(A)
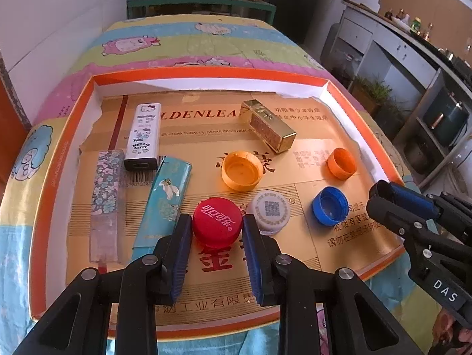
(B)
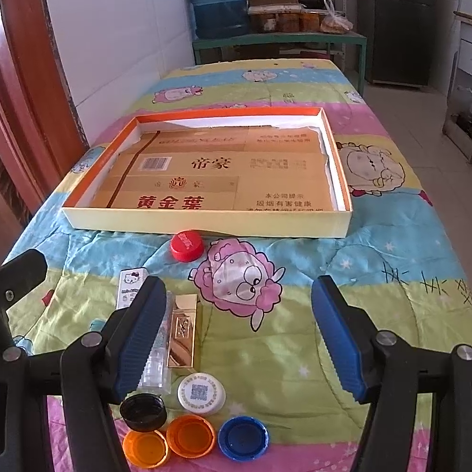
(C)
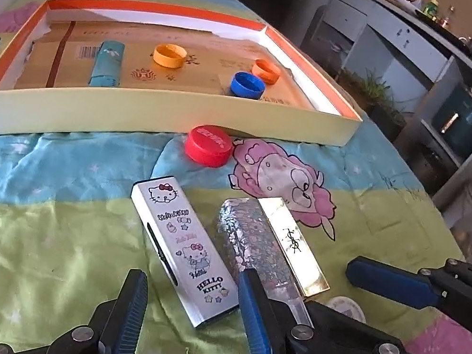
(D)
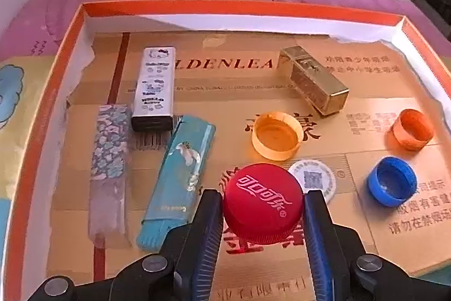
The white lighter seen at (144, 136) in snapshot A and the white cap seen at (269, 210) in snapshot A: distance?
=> 11 cm.
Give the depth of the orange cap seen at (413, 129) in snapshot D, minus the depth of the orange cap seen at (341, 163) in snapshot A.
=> 5 cm.
